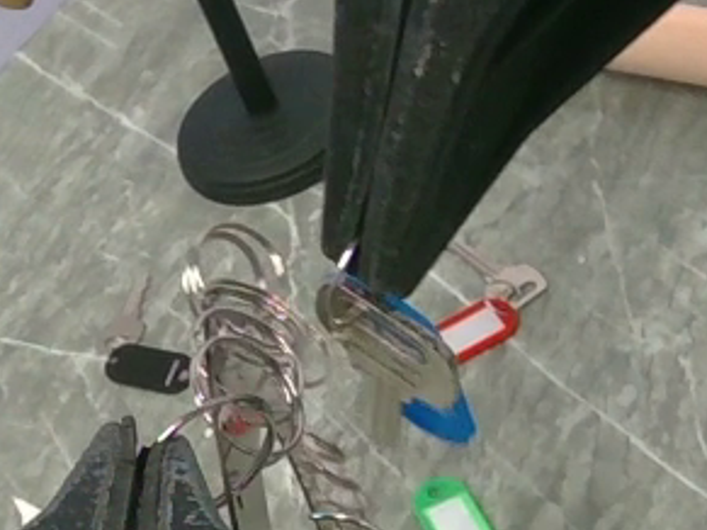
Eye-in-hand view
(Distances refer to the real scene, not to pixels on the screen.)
distance from the point at x=611, y=404 to the point at x=550, y=358? Answer in a sentence. -> The Euclidean distance from the point at x=611, y=404 to the point at x=550, y=358 measures 33 millimeters.
Looking at this photo, what's the depth of the point at x=611, y=404? Answer in a sentence. -> From the viewpoint of this photo, the point at x=611, y=404 is 425 millimeters away.
Estimate the camera's range to the point at x=550, y=358. Tell me briefly. -> The point at x=550, y=358 sits 446 millimeters from the camera.
From the point at x=302, y=10, how far is the point at x=560, y=453? Answer in a sentence. -> The actual distance between the point at x=302, y=10 and the point at x=560, y=453 is close to 357 millimeters.
Depth reading at the point at x=705, y=98? Use a full sentence. -> The distance from the camera to the point at x=705, y=98 comes out to 520 millimeters.
I want to know how far the point at x=705, y=98 is from the point at x=688, y=443. Answer in a sentence. -> Measured point to point, the point at x=705, y=98 and the point at x=688, y=443 are 187 millimeters apart.
Could you estimate how far the point at x=560, y=453 is from the camera? Answer in a sentence. -> The distance between the lens and the point at x=560, y=453 is 416 millimeters.
Out of the point at x=688, y=443 and the point at x=302, y=10, which one is the farther away? Answer in a sentence. -> Between the point at x=688, y=443 and the point at x=302, y=10, the greater distance from the camera belongs to the point at x=302, y=10.
